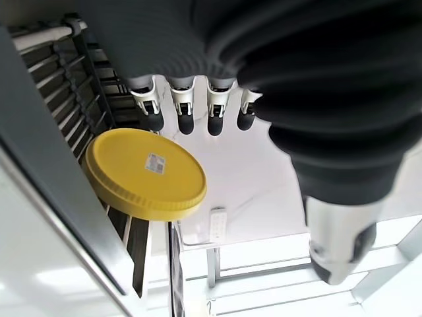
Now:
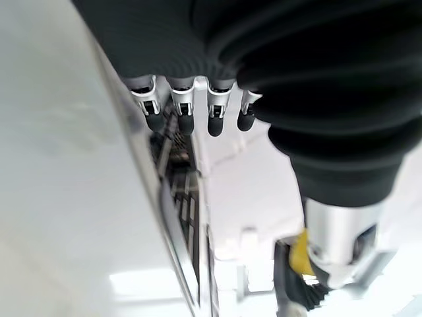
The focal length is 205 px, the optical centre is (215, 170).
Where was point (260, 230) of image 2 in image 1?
[229, 208]
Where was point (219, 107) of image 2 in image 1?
on the gripper
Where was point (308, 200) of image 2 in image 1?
on the gripper
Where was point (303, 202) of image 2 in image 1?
on the gripper
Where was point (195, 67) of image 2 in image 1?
on the gripper
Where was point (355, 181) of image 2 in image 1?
on the gripper
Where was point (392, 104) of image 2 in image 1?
on the gripper
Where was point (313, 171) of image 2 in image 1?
on the gripper
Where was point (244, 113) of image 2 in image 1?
on the gripper
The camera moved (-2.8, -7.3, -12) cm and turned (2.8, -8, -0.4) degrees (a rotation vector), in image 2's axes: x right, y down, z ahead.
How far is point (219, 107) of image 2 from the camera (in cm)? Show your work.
In image 1: it moves with the camera, so can't triangulate
Depth by eye ~ 14.6 cm
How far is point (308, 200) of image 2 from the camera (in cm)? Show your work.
In image 1: it moves with the camera, so can't triangulate
Depth by eye ~ 9.0 cm
